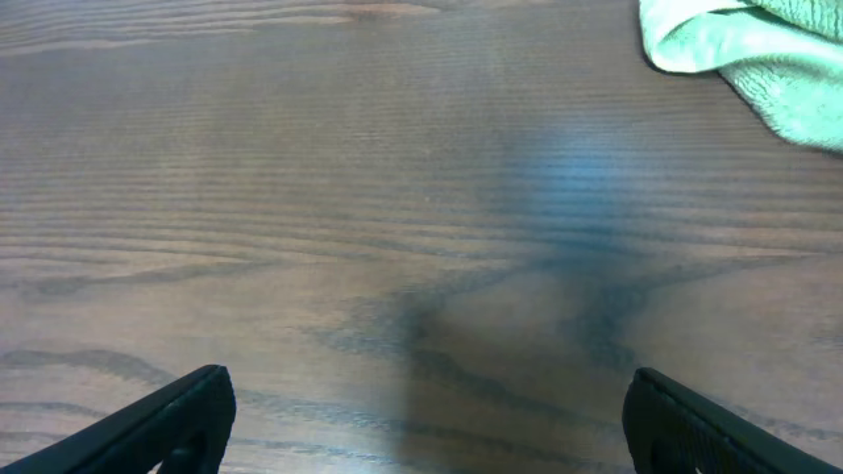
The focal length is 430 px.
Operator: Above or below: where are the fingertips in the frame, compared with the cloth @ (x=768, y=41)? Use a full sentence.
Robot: In the frame, the fingertips are below the cloth @ (x=768, y=41).
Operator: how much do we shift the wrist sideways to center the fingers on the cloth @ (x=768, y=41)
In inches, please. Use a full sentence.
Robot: Measured left/right from the fingertips, the cloth @ (x=768, y=41) sits 7.5 inches right.
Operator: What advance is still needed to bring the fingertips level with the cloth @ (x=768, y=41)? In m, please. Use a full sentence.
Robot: Along the gripper's pointing direction, the cloth @ (x=768, y=41) lies ahead of the fingertips by 0.186 meters.
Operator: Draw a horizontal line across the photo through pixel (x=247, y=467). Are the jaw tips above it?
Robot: Yes.
